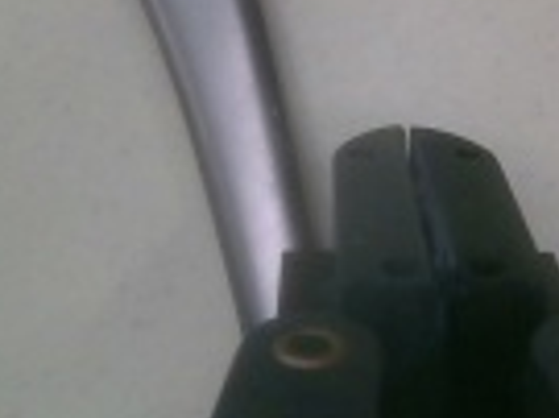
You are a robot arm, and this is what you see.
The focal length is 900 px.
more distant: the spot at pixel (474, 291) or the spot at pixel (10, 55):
spot at pixel (10, 55)
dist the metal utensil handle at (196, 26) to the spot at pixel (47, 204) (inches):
1.2
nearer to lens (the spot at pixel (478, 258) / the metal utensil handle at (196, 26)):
spot at pixel (478, 258)
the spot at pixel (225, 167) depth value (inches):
4.2
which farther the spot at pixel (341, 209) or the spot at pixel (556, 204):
spot at pixel (556, 204)
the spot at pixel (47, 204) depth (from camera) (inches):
4.9
